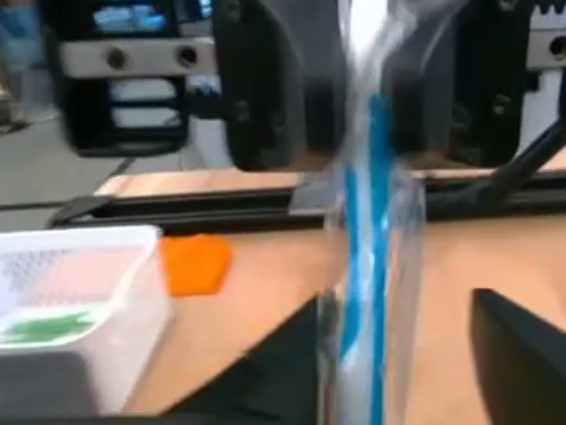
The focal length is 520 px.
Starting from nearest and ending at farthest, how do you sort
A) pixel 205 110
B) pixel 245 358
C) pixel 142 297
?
pixel 245 358 < pixel 205 110 < pixel 142 297

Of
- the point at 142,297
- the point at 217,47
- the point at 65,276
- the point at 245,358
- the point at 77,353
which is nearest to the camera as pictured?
the point at 245,358

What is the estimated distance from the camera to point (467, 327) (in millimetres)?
418

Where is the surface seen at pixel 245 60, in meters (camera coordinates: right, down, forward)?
(-0.009, -0.038, 0.134)

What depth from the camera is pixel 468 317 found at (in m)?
0.427

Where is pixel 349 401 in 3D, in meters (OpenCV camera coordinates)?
(0.010, 0.027, 0.074)

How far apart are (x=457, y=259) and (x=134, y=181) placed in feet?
1.573

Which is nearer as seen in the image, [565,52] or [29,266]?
[565,52]

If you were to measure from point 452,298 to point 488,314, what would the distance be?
384 millimetres

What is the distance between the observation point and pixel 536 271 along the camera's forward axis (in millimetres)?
463

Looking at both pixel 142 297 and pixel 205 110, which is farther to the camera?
pixel 142 297

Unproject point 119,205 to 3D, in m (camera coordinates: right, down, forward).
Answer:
(-0.201, -0.009, 0.683)

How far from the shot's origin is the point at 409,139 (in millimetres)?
77

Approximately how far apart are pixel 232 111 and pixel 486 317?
0.274 feet

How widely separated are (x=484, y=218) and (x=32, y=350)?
1.445ft

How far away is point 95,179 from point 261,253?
2.687 m

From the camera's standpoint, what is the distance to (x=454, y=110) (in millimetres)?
131

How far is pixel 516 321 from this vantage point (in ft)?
0.274

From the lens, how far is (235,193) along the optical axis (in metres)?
0.656

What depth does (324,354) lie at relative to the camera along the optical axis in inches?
3.22

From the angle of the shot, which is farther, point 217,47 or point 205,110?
point 205,110

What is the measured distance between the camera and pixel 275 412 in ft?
0.199

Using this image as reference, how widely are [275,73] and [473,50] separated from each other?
5.0cm
